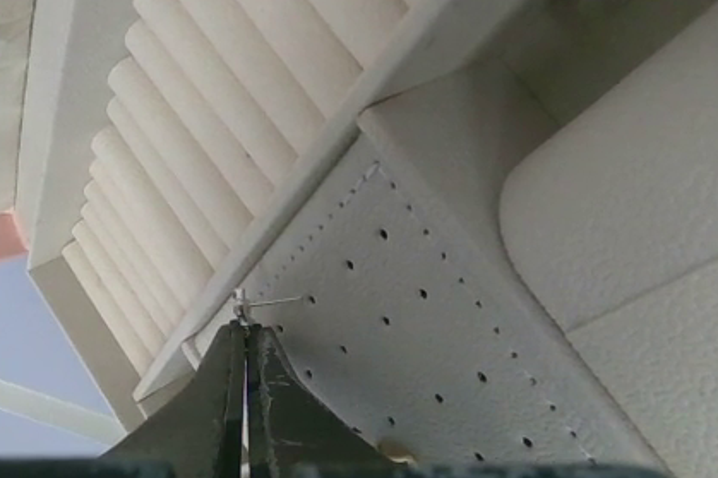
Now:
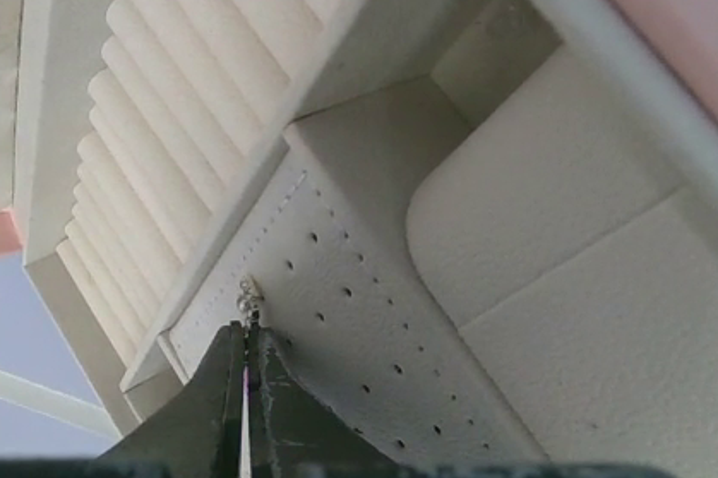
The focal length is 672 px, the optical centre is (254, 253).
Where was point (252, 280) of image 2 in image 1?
[301, 281]
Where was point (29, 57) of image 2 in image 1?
[44, 45]
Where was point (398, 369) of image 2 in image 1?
[482, 377]
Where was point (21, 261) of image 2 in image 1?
[25, 265]
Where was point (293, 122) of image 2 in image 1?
[370, 106]
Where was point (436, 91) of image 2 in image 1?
[510, 75]
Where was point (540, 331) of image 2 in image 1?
[679, 335]
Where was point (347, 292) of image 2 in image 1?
[422, 293]
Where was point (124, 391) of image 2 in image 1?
[138, 400]
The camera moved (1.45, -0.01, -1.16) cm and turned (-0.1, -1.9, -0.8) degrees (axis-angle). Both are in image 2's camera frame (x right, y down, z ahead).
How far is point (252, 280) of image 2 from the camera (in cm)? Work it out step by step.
Match in image 1: (301, 281)
Lens distortion: small
Corrected for the turn = (301, 281) rotated by (0.1, 1.9, 0.8) degrees = (323, 281)
Disparity in x = 323 - 252 = 71 px
Pixels from centre = 323 - 254 = 69 px
Depth = (focal length · move right - pixels from centre · move ahead) / disparity = (672 · 1.45 - 69 · (-1.16)) / 71 = (974.4 - (-80.04)) / 71 = 1054.44 / 71 = 14.9 cm
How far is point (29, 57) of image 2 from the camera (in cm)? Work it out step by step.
Match in image 1: (44, 45)
Lens distortion: small
Corrected for the turn = (44, 45) rotated by (0.1, 1.9, 0.8) degrees = (71, 43)
Disparity in x = 71 - 29 = 42 px
Pixels from centre = 71 - 254 = -183 px
Depth = (focal length · move right - pixels from centre · move ahead) / disparity = (672 · 1.45 - (-183) · (-1.16)) / 42 = (974.4 - 212.28) / 42 = 762.12 / 42 = 18.1 cm
